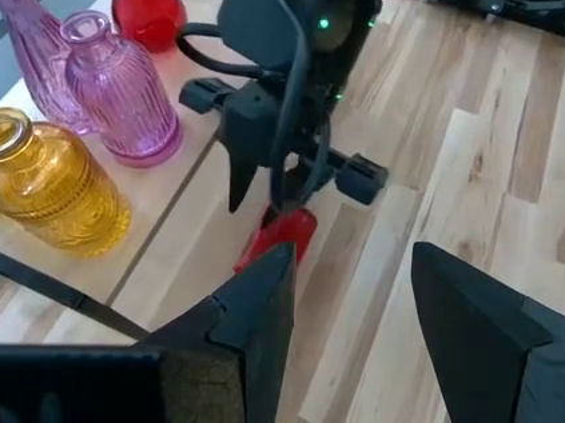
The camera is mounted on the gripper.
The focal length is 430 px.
Along the approach direction, how far must the gripper still advance to reach the red vase at x=150, y=14? Give it in inches.
=> around 13.0 inches
camera to the yellow vase at x=46, y=184 distance pls
Give it in inches.
=> around 10.0 inches
how far do the fingers have to go forward to get to the pink vase at x=111, y=75
Give it in inches.
=> around 8.4 inches
Is the target, the red vase at x=150, y=14, left or right of where the fingers are?
=> left
Please say whether the yellow vase at x=46, y=184 lies to the right of the robot's hand.
=> no
Which way to the pink vase at x=111, y=75 from the tool tip, left or right?
=> left
